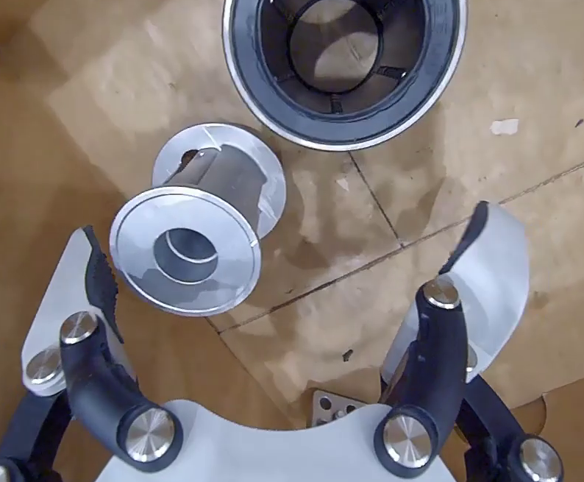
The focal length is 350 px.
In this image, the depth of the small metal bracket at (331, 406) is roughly 20.7 centimeters.
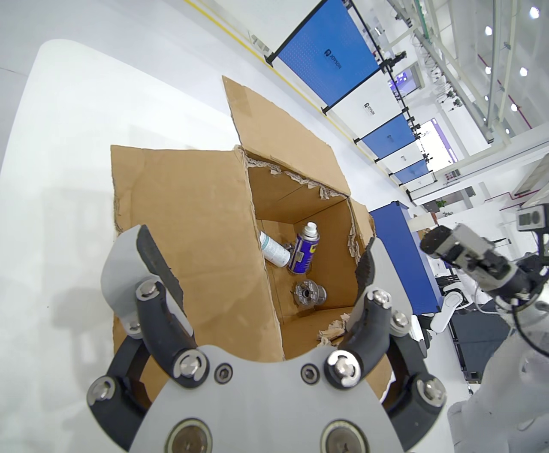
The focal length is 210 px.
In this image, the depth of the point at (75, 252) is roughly 21.5 centimeters.
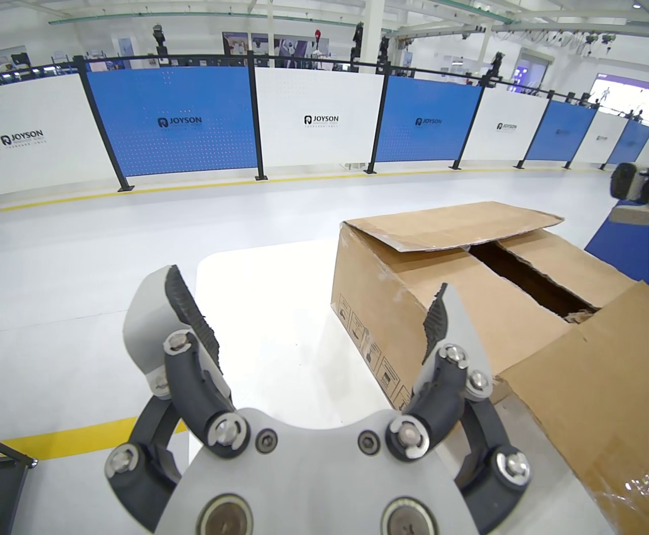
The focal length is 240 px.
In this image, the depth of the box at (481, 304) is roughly 21.8 centimeters.
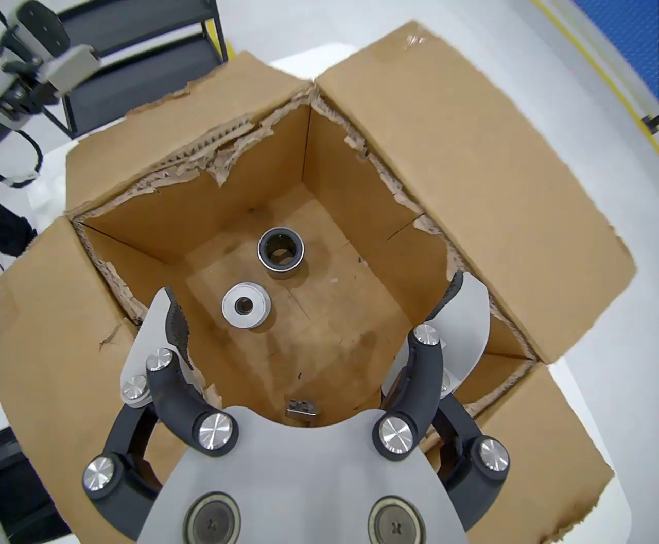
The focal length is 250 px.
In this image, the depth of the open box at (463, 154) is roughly 20.5 centimeters.
